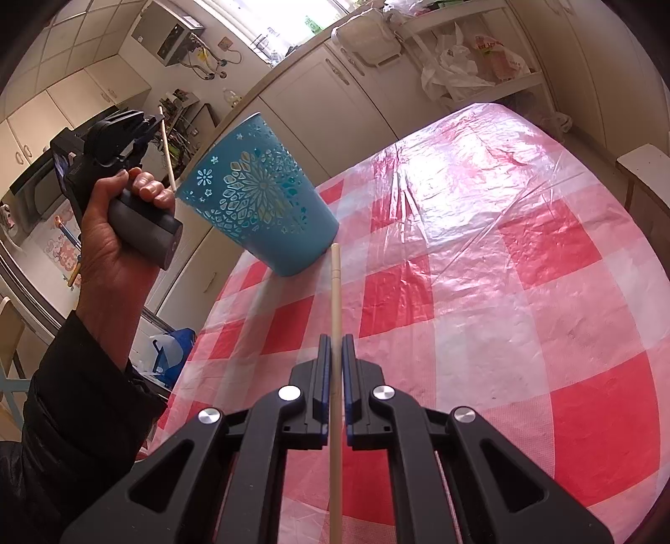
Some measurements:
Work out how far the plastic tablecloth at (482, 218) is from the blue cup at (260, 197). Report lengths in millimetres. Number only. 180
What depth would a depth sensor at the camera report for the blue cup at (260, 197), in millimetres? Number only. 211
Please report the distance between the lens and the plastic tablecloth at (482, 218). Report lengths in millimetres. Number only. 159
